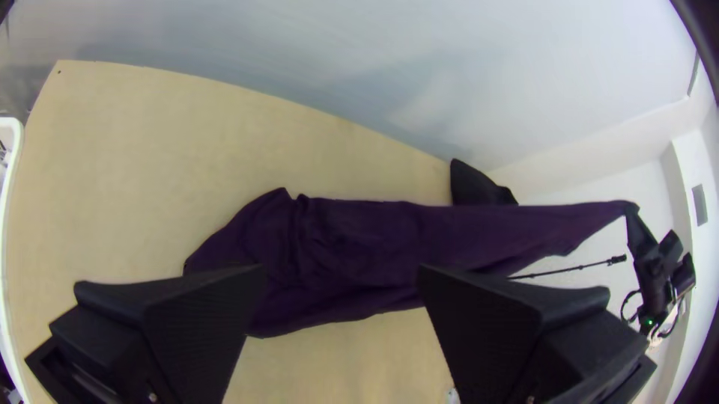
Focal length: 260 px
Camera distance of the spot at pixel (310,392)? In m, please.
approximately 0.325 m

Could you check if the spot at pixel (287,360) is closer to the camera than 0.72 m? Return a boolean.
true

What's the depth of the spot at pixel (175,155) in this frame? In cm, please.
approximately 29.7 cm

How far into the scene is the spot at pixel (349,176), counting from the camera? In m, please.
approximately 0.476 m

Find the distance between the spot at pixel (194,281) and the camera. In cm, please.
approximately 6.3 cm

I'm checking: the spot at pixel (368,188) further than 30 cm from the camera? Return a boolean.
true

